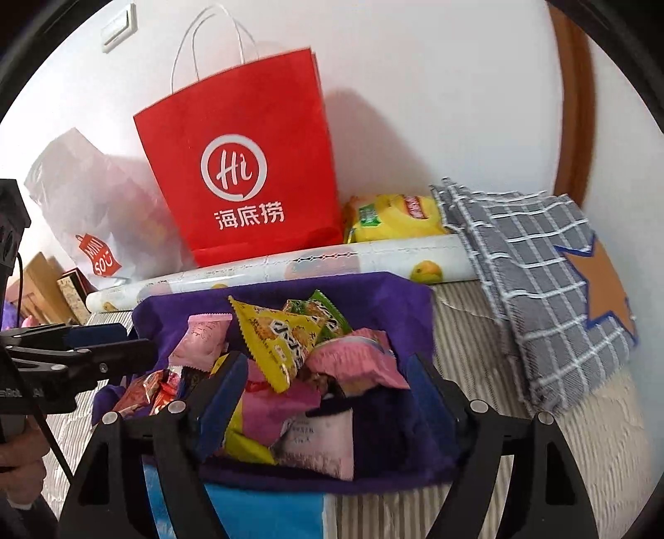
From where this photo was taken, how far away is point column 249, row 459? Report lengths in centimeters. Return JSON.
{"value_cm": 14.8}
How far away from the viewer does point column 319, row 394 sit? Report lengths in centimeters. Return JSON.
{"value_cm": 17.3}
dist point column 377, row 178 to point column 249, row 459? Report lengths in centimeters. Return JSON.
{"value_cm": 40.5}
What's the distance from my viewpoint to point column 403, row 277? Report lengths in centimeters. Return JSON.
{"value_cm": 27.6}
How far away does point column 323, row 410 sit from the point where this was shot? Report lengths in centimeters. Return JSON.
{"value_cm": 18.0}
